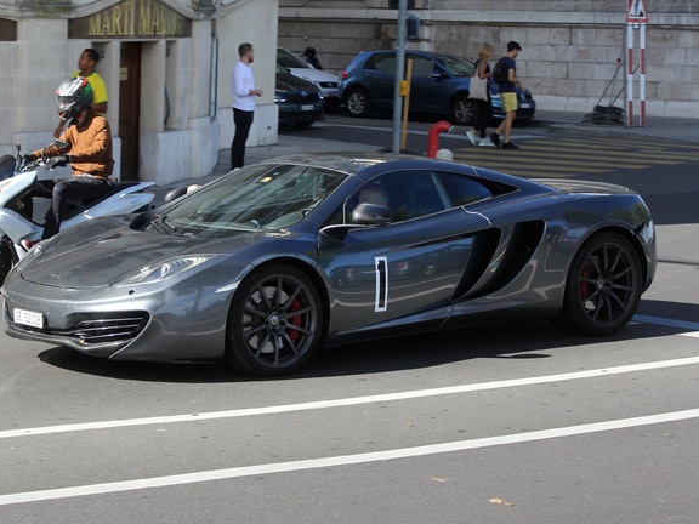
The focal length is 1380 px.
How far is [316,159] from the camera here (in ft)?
30.4

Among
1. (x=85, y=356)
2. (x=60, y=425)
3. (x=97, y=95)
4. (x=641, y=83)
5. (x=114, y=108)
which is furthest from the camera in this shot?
(x=641, y=83)

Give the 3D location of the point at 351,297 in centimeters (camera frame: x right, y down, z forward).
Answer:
(1, 22, 845)

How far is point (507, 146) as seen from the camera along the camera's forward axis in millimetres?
24085

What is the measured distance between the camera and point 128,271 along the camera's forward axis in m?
8.03

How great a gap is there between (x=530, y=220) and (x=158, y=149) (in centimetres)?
946

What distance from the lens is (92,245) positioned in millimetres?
8644

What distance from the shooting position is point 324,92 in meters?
31.6

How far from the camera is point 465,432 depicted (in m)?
7.13

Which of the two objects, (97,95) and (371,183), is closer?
(371,183)

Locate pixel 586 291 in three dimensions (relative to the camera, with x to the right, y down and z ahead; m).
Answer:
(1.65, 0.21, 9.61)

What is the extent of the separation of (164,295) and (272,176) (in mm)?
1651

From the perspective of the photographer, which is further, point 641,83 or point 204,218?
point 641,83

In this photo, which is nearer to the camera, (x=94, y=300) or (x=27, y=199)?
(x=94, y=300)

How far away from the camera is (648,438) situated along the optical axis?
710 centimetres

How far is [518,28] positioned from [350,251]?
28054mm

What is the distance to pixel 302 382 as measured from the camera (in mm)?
8201

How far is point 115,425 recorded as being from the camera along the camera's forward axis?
7.07 metres

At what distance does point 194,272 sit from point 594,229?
3.04 m

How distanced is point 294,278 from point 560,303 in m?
2.16

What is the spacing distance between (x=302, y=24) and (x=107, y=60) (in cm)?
2252

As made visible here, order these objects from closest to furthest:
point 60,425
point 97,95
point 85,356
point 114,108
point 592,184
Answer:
point 60,425
point 85,356
point 592,184
point 97,95
point 114,108

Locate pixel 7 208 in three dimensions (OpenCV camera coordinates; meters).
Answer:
(-2.74, -0.43, 11.07)
